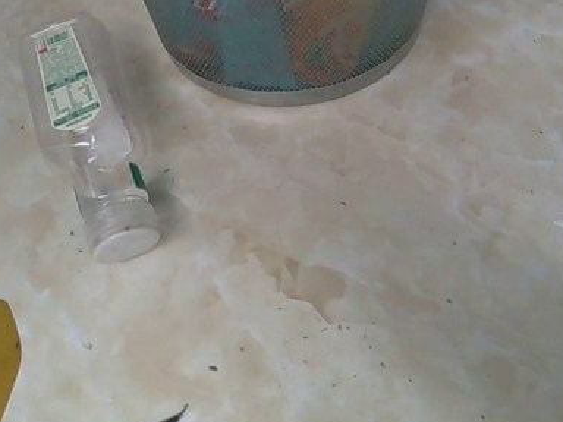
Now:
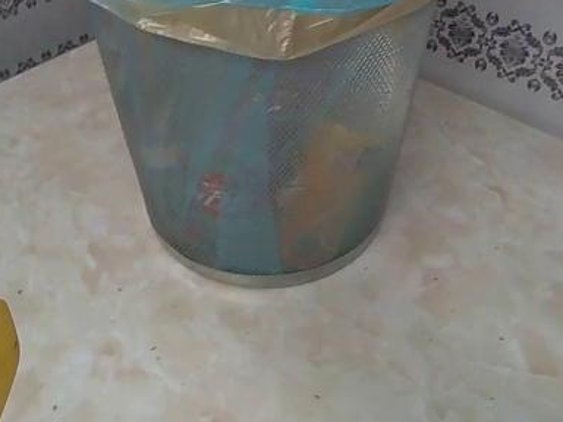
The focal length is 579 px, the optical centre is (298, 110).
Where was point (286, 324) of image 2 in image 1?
[305, 136]
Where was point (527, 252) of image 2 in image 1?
out of view
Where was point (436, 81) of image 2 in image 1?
out of view
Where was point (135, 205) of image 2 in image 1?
[133, 32]
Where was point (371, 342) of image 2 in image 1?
[398, 146]
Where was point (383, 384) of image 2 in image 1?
[413, 186]
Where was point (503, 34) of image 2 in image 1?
out of view
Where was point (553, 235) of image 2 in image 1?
out of view
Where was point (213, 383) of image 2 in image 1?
[232, 198]
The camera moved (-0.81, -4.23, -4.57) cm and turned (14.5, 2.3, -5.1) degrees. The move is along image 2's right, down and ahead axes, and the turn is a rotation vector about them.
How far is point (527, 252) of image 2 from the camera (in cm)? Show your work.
Match in image 1: out of view, so can't triangulate
Depth by eye ≈ 47.8 cm
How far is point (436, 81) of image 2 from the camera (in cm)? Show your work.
Match in image 1: out of view, so can't triangulate
Depth by eye ≈ 67.5 cm
